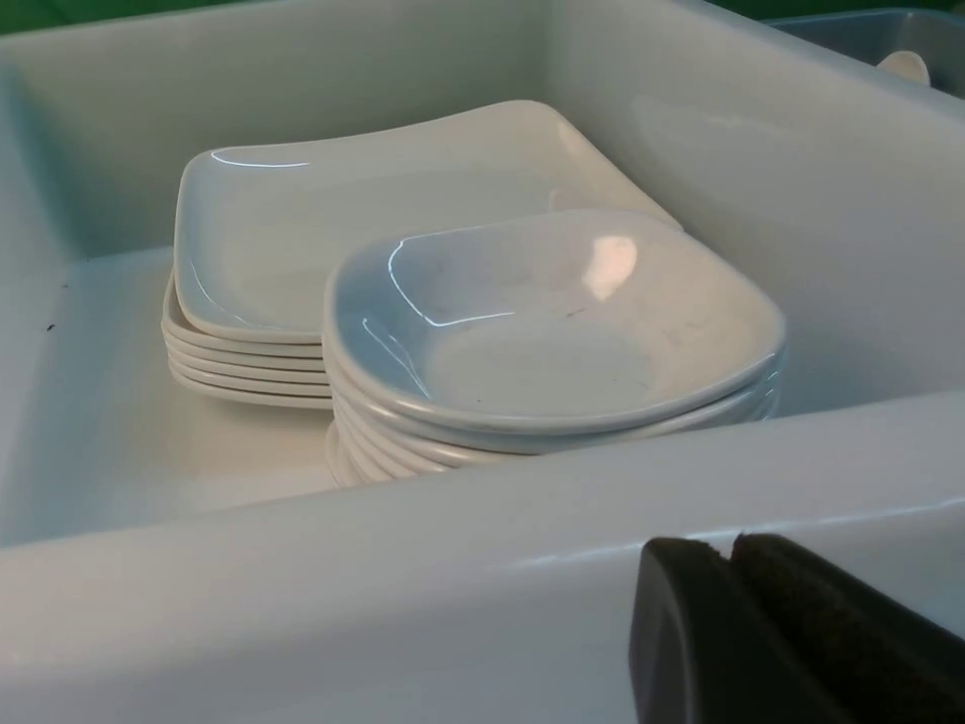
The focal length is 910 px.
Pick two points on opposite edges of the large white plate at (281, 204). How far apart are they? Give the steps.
Actual size ≈ 23.2 cm
Edge pixels: (174, 261), (636, 185)
Size in pixels = √((636 − 174)² + (261 − 185)²) = 468 px
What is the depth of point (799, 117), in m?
0.342
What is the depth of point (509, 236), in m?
0.325
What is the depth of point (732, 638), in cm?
9.1
